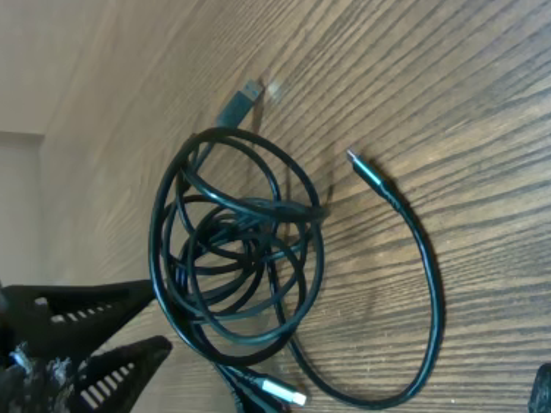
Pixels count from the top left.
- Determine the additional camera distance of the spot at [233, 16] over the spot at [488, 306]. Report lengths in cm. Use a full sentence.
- The range offset of the spot at [233, 16] beyond the spot at [488, 306] is 16.5 centimetres.
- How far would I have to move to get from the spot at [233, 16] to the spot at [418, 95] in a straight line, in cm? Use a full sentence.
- The estimated distance from the spot at [418, 95] to the spot at [233, 16] is 19.1 centimetres.
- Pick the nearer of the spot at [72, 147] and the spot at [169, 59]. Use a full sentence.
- Comparing the spot at [72, 147] with the spot at [169, 59], the nearer to the camera is the spot at [169, 59].
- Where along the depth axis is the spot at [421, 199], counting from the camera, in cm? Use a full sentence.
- In camera coordinates, the spot at [421, 199] has a depth of 22.4 centimetres.
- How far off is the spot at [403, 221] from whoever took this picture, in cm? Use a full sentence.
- The camera's distance to the spot at [403, 221] comes out to 23.3 centimetres.
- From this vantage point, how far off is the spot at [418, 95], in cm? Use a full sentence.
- The z-distance from the camera to the spot at [418, 95] is 22.5 centimetres.
